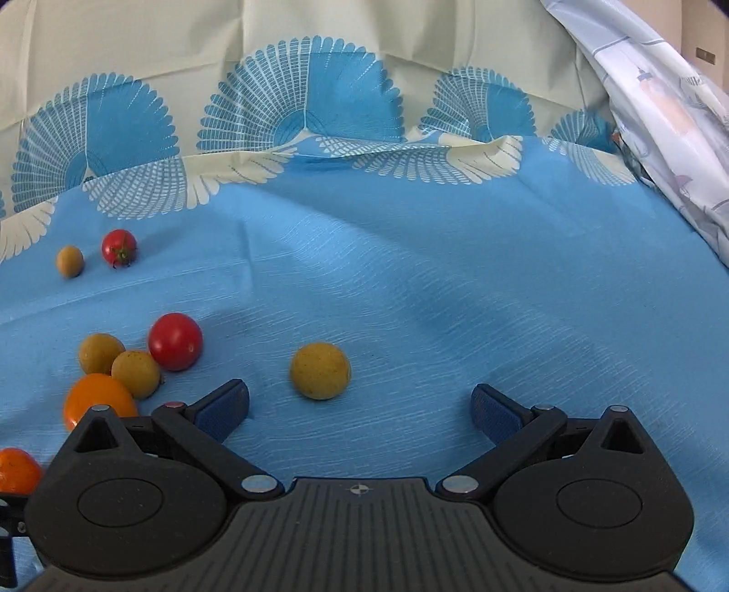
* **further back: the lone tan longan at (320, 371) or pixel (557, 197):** pixel (557, 197)
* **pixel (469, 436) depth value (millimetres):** 128
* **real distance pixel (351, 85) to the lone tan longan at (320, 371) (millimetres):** 368
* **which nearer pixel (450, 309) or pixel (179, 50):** pixel (450, 309)
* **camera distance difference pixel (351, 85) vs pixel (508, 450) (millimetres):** 287
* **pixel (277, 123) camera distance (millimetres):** 368
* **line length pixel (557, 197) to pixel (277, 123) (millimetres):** 338
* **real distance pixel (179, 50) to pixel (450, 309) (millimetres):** 429
